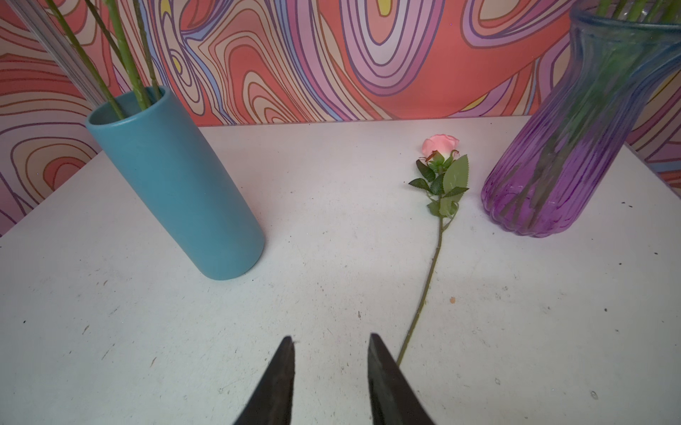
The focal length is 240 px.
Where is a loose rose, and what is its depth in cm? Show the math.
Position in the image: (440, 147)
Endpoints: (422, 149), (458, 143)
Size in pixels = √((458 − 422)² + (149 − 143)²) = 36 px
Real size ≈ 5.8 cm
Distance = focal length × real size ÷ size in pixels = 240 × 5.8 ÷ 36 = 38.7 cm
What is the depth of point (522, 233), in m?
0.31
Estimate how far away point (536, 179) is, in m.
0.27
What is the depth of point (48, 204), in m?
0.50
